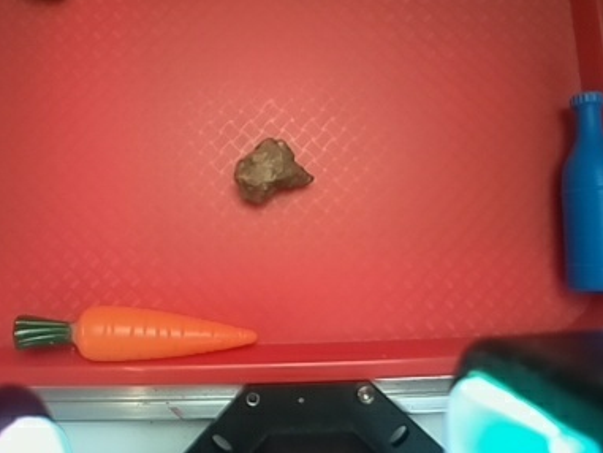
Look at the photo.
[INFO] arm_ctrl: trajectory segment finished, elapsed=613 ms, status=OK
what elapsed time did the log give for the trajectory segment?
613 ms
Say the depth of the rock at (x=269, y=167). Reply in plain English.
The rock at (x=269, y=167) sits 29.6 cm from the camera.
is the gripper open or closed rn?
Open, fingers wide apart
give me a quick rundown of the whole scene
A red textured tray fills most of the view, with a brown, rock-like lump near the middle. A toy carrot with a green top lies along the near edge on the left, and a blue bottle is at the right edge. Parts of the gripper show along the bottom, and a bit of something dark is cut off at the top left.
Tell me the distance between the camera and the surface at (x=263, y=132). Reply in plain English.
Measured from the camera, the surface at (x=263, y=132) is 31.1 cm away.
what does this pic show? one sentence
A wrist camera view of a red tray holding a brown rock-like lump, an orange toy carrot and a blue bottle, with the gripper visible at the bottom.
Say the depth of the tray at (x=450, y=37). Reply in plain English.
Along the camera's viewing axis, the tray at (x=450, y=37) is 32.6 cm out.
